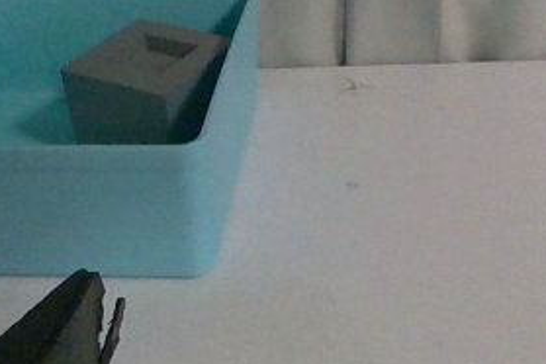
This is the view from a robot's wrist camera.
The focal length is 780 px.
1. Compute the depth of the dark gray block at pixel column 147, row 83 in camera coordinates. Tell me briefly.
Depth: 512 millimeters.
